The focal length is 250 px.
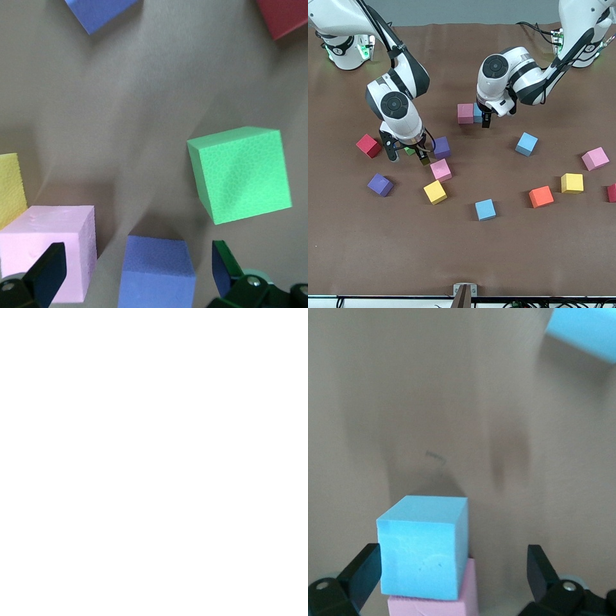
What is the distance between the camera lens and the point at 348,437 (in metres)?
0.237

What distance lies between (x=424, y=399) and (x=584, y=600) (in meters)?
0.183

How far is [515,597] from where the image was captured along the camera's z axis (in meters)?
0.235

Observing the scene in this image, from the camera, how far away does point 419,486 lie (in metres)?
0.233

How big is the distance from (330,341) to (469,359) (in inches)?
4.98

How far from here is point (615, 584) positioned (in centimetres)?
21.7

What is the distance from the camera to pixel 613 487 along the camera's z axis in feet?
0.670

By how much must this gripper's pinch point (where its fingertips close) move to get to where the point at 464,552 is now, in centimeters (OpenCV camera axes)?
(0.7, 1.3, 4.7)

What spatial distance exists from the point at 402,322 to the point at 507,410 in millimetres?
116

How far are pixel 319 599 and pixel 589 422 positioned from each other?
0.207 meters

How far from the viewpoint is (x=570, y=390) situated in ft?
0.645

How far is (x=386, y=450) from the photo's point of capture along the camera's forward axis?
233 millimetres

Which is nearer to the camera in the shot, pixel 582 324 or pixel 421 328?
pixel 582 324

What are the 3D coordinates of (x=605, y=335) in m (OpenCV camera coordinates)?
(0.092, -0.081, 0.155)

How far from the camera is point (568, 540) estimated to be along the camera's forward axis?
218 mm

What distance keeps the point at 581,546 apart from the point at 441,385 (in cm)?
18.8

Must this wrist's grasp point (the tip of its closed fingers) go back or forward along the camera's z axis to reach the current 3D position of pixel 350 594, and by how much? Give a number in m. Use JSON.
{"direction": "back", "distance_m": 0.052}

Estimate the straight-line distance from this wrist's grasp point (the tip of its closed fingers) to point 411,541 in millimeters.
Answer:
34

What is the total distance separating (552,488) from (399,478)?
0.457 ft

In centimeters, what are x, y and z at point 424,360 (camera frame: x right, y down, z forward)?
(-3.1, -8.7, 21.4)

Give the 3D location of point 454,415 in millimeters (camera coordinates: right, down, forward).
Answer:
(-6, -41, 217)

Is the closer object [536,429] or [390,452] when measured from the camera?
[536,429]

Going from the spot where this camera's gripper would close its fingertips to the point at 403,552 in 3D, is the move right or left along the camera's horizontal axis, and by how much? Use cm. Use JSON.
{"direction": "left", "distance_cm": 3.7}

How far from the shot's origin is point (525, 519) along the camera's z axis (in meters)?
0.221

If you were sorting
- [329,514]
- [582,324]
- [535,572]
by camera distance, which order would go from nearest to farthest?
[535,572] < [582,324] < [329,514]

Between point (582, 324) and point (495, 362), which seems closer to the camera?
point (582, 324)

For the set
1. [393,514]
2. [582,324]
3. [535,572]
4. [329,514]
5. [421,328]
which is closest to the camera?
[535,572]
